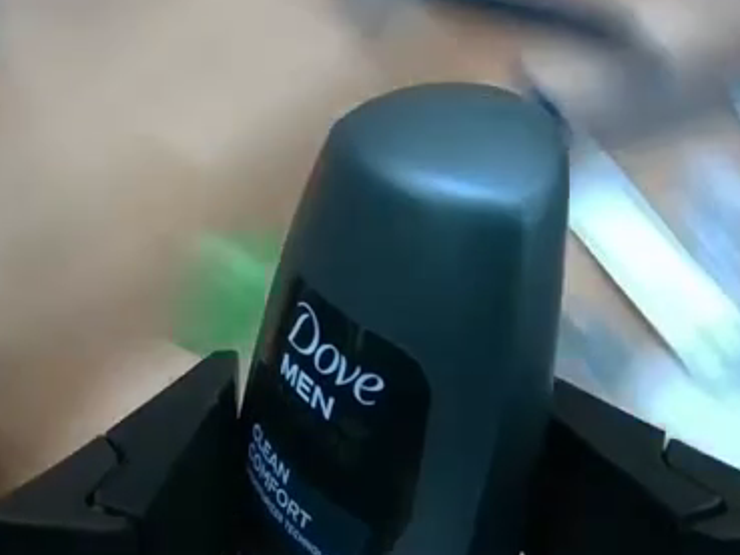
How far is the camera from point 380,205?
68 millimetres

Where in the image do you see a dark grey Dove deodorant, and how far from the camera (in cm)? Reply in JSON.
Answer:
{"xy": [410, 343], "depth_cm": 6.9}

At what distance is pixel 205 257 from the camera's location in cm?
26.3

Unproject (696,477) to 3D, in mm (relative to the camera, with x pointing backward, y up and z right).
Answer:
(-68, -20, 32)

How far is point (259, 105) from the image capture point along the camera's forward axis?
25.6 centimetres

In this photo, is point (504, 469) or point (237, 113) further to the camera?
point (237, 113)

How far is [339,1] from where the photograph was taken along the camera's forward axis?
25.1 centimetres

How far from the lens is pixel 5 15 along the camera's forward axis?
249 mm

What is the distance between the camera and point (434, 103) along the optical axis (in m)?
0.078

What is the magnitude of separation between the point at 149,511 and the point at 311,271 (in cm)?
3.1

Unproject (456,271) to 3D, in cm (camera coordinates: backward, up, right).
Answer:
(-6.7, 0.1, 0.8)

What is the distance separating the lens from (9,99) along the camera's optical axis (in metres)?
0.254

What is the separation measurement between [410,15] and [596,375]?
159mm

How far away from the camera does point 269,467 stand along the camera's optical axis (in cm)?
7.8

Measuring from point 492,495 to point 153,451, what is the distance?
38 mm

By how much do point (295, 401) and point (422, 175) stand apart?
0.030 meters
